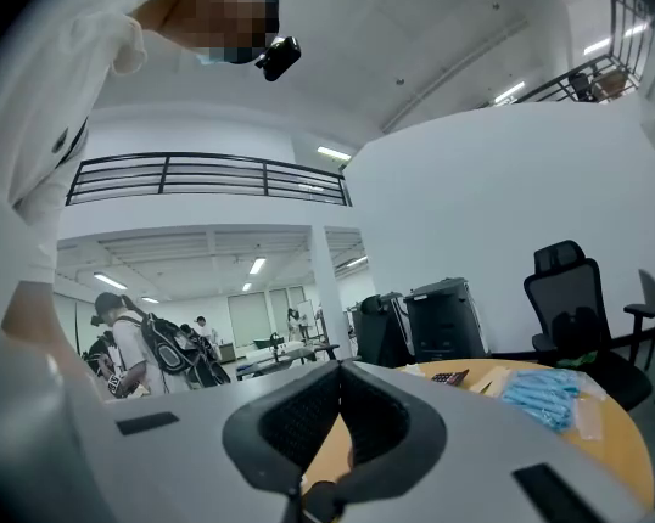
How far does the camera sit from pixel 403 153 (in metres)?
2.221

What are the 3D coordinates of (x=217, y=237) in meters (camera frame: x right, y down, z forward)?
(-1.674, -0.367, 2.616)

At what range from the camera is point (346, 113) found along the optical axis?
427.6 centimetres

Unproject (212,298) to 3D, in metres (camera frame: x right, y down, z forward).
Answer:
(-3.412, 1.060, 4.993)

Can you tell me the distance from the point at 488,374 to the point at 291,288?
5402 mm

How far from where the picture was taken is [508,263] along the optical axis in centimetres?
127.3

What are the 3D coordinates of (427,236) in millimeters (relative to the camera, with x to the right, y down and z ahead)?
(1197, -310, 2007)

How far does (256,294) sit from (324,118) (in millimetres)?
5115

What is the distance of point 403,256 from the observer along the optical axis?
2313 millimetres

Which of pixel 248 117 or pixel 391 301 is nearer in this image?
pixel 391 301

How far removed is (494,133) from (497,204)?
0.798 meters

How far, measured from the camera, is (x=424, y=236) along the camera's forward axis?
2.046m

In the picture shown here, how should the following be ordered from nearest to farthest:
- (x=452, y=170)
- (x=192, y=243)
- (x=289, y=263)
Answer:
(x=452, y=170) < (x=192, y=243) < (x=289, y=263)

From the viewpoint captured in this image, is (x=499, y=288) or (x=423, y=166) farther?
(x=423, y=166)

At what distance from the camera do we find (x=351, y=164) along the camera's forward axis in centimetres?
315.1

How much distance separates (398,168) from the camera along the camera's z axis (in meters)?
2.303

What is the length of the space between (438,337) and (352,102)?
566.1cm

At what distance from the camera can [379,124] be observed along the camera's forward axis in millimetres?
4793

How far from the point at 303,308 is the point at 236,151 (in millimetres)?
4047

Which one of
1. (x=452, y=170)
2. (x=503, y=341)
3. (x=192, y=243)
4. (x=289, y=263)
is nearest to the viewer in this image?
(x=503, y=341)

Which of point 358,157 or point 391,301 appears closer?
point 391,301

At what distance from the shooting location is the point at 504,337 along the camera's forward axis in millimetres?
1246

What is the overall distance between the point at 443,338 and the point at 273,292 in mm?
4866
